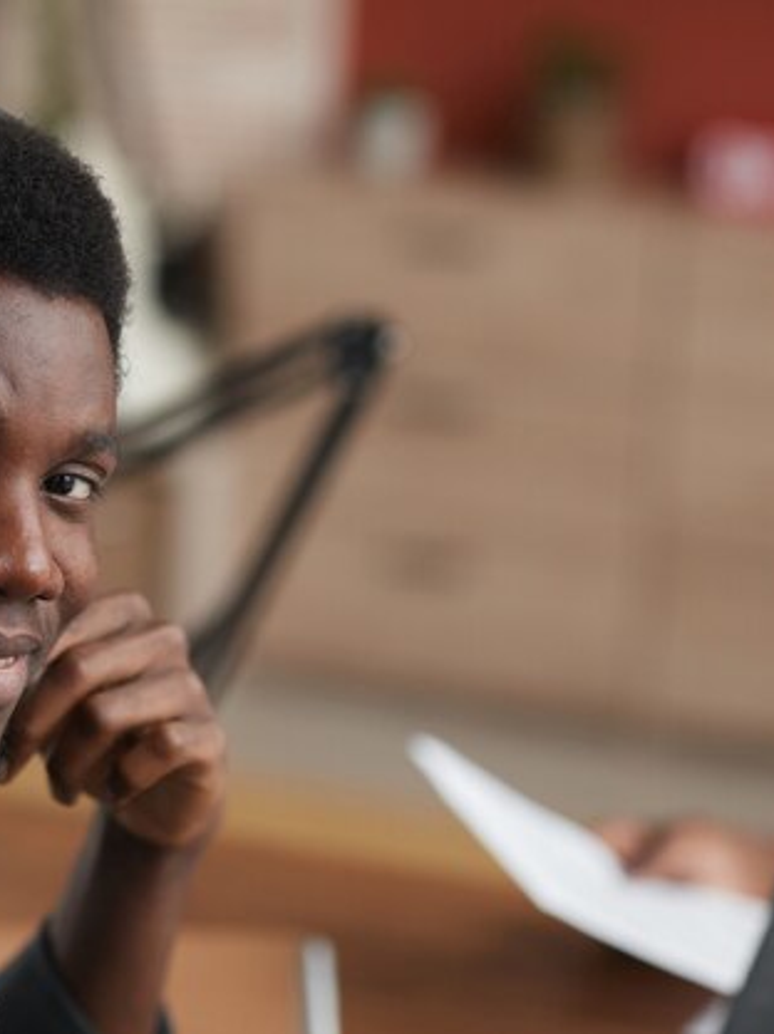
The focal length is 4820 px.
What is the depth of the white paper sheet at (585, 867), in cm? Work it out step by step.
Opposite edges: (406, 754), (764, 932)
Physical size ≈ 18.7 cm
Size in the image = sqrt((764 - 406)^2 + (932 - 754)^2) = 400 px
Distance = focal length * physical size / size in the image = 4820 * 18.7 / 400 = 225.3 cm
